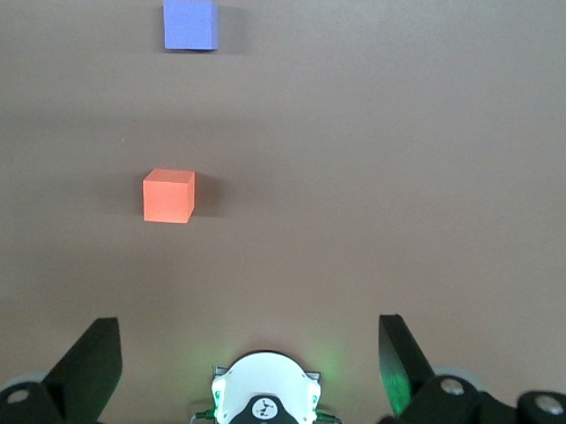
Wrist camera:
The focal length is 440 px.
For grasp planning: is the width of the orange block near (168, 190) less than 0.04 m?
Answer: No
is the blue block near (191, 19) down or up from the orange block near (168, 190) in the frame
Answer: Up
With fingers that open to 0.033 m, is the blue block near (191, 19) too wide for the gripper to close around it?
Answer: Yes
